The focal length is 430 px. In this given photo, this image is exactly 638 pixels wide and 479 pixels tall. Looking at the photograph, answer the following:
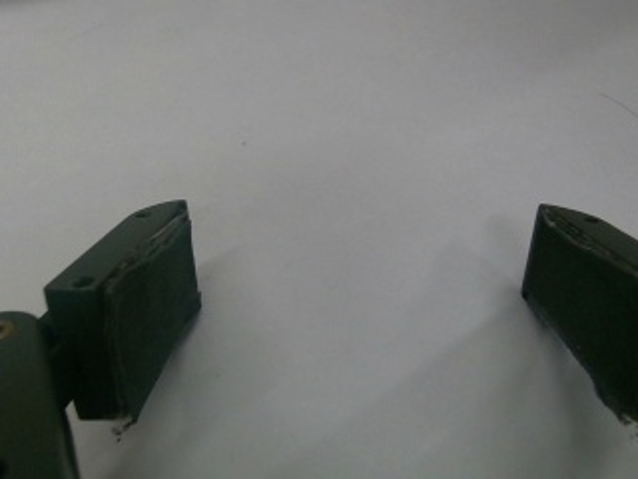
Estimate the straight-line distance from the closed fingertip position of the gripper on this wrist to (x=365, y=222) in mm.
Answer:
9

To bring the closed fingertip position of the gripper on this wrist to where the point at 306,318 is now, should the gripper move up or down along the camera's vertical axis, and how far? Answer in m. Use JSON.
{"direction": "down", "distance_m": 0.023}

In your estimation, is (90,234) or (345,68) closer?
(90,234)

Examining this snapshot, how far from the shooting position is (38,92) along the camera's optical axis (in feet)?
0.48

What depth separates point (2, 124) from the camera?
0.452ft

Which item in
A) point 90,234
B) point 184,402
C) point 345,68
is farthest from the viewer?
point 345,68

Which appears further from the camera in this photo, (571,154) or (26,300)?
(571,154)

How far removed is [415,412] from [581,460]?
1.30 inches

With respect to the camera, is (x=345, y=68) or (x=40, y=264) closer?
(x=40, y=264)

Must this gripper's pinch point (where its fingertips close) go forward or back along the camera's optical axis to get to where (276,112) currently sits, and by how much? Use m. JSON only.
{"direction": "forward", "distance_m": 0.033}

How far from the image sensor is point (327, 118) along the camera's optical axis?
0.14 m

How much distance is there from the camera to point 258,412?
0.09 metres

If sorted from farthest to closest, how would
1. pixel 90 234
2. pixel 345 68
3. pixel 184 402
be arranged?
pixel 345 68 → pixel 90 234 → pixel 184 402

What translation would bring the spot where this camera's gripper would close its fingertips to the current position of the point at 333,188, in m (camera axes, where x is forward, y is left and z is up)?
(0.015, 0.004, 0.010)

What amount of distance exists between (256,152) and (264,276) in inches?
1.68

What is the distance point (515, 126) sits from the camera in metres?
0.14

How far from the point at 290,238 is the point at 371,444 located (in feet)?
0.17

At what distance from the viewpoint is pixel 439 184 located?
0.403ft

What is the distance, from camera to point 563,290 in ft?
0.26

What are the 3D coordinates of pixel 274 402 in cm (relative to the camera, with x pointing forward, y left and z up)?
(9.0, 0.9, -3.4)

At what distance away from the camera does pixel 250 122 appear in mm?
138

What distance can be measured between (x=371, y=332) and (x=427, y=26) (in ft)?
0.43

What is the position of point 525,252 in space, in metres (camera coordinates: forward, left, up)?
(0.110, -0.053, -0.003)

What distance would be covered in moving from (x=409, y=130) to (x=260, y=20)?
81 mm

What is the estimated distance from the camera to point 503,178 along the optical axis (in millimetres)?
124

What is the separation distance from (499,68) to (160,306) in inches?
5.56

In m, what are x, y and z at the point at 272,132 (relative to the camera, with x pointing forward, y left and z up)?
(0.135, 0.014, 0.033)
